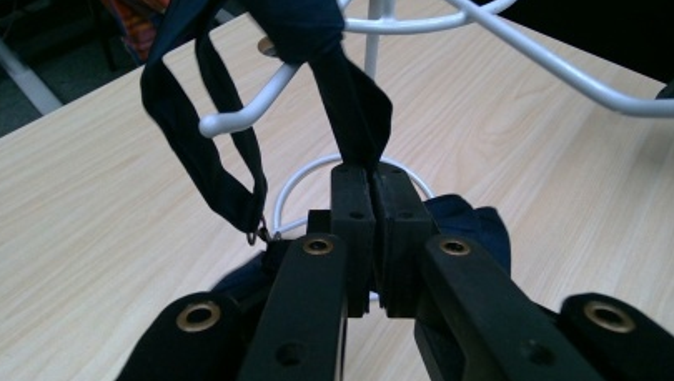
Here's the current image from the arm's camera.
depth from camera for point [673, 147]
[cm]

35.6

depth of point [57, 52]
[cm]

150.4

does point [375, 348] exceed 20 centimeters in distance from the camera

yes

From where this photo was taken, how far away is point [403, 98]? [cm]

38.6

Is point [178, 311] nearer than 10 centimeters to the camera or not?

yes

